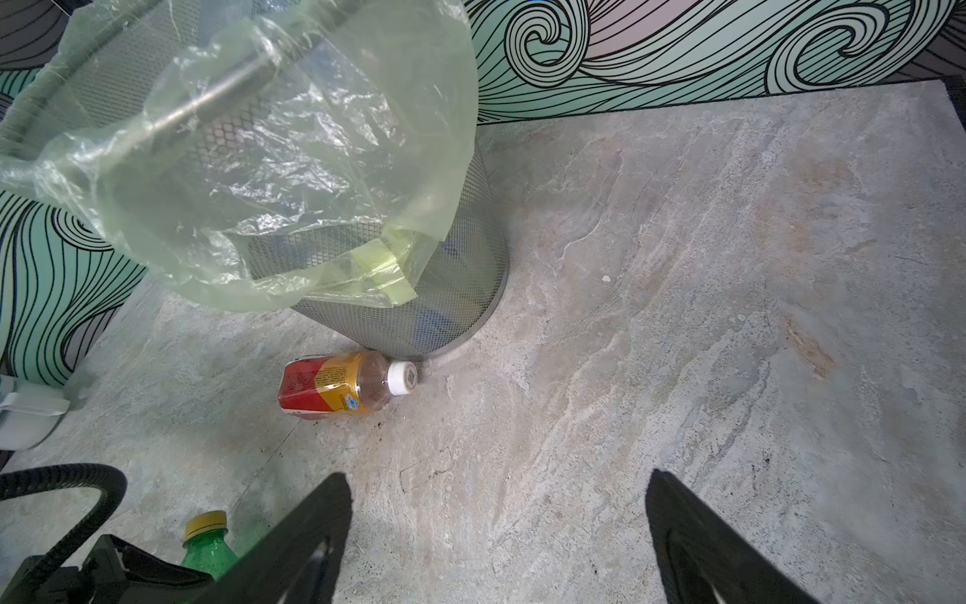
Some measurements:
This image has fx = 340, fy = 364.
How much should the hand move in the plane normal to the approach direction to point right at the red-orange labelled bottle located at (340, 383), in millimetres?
Shift 146 mm left and 125 mm down.
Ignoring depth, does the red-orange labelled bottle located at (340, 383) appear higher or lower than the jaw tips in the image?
In the image, the red-orange labelled bottle located at (340, 383) appears higher than the jaw tips.
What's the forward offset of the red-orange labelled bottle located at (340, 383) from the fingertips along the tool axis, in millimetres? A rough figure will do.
The red-orange labelled bottle located at (340, 383): 193 mm.
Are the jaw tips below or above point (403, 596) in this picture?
In the picture, the jaw tips are above point (403, 596).
